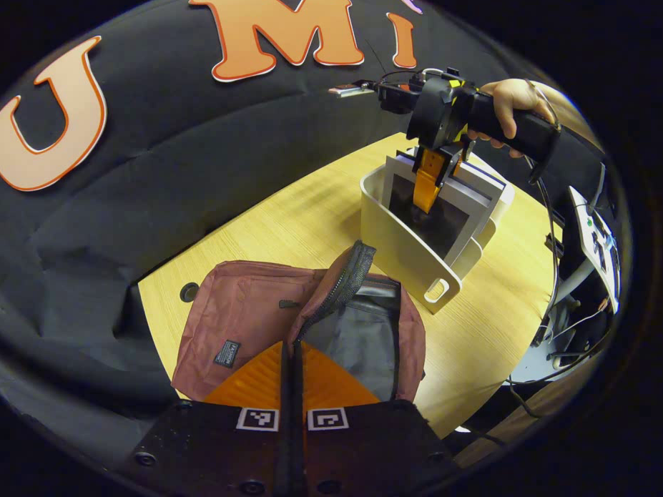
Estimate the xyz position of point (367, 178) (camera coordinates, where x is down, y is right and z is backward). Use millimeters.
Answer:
(-134, 66, -371)

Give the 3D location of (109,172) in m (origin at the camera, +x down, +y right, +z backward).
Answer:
(-0.157, -0.361, -0.227)

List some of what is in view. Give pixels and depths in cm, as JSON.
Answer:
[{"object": "table", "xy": [270, 229], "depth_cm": 54.1}, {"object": "schoolbag", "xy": [298, 330], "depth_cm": 14.2}]

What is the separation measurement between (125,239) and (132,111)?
31.3 cm

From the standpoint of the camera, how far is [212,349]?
289 mm

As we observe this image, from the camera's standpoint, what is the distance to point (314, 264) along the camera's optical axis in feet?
1.576

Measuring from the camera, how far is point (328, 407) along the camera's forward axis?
2.78 inches

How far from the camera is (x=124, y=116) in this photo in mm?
180

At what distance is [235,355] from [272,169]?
0.466 meters

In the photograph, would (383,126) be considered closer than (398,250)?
No

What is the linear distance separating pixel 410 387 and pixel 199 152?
0.592 metres

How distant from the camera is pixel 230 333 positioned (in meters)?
0.314

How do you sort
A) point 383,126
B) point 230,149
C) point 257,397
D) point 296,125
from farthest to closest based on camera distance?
point 383,126, point 296,125, point 230,149, point 257,397

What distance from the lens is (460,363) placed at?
33.3 cm

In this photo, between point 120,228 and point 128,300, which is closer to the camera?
point 120,228

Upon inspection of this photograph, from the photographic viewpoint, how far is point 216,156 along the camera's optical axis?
37.6cm

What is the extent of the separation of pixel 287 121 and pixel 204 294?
1.446 feet

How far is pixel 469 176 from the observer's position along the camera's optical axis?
0.280 metres
